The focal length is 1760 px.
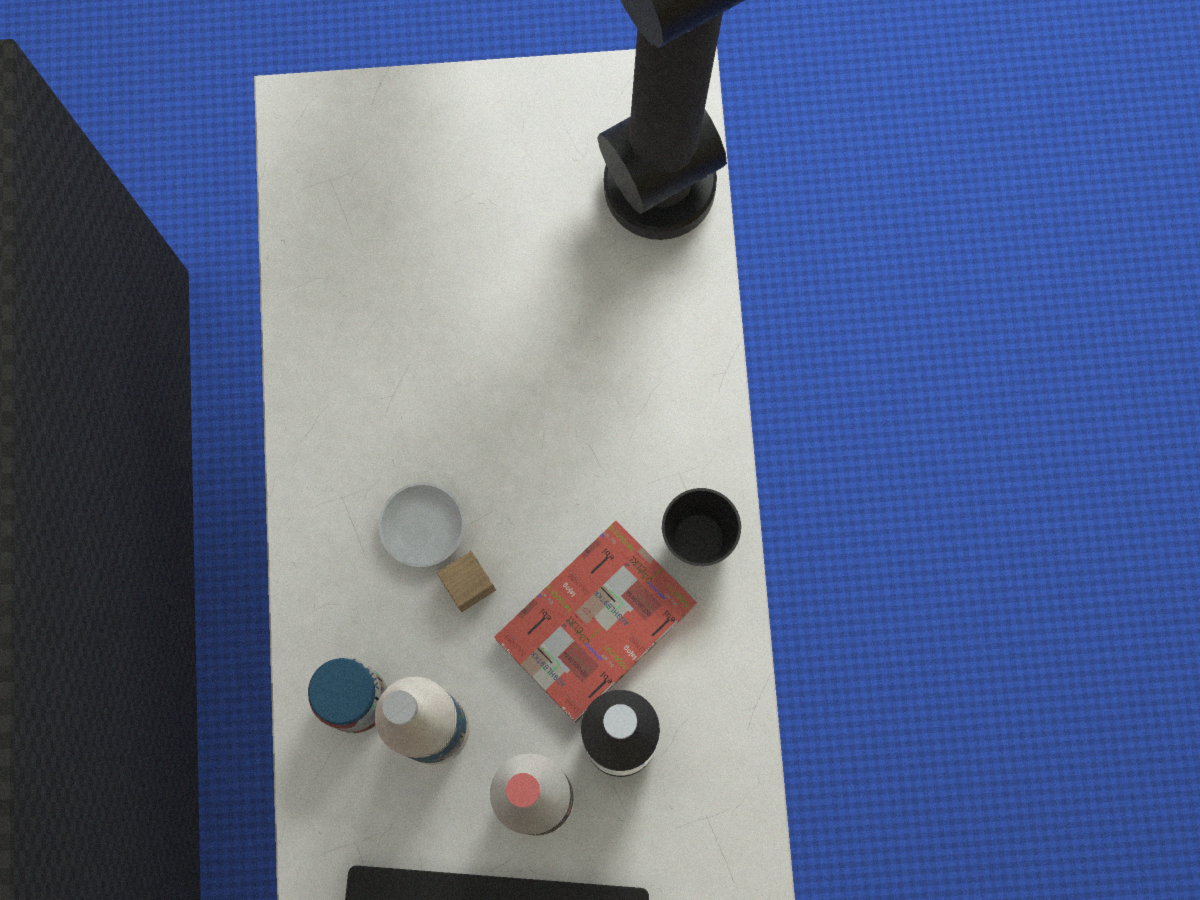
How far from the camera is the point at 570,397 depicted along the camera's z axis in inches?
77.09

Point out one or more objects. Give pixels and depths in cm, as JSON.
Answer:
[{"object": "bottle", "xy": [531, 795], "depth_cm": 156.7}, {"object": "block", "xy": [466, 581], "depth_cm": 186.9}]

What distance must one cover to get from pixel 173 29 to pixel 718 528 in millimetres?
1426

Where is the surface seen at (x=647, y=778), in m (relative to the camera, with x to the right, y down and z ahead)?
(0.050, 0.348, 1.865)

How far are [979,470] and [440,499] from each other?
3.385ft

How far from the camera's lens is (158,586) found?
2404 millimetres

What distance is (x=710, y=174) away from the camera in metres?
1.92

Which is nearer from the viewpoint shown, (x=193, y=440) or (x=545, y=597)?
(x=545, y=597)

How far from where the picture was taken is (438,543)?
1.92 m

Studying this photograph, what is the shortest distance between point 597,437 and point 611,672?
263 mm

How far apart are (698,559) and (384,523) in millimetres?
344

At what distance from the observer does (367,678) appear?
70.51 inches

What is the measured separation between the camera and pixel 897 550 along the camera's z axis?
2.62 m

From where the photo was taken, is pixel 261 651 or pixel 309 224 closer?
pixel 309 224

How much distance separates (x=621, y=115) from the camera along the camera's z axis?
6.665ft

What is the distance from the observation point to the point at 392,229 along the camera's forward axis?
6.576ft

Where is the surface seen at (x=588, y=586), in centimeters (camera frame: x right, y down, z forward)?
(-1.2, 14.6, 188.6)

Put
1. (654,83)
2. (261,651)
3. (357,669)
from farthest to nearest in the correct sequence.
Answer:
(261,651), (357,669), (654,83)
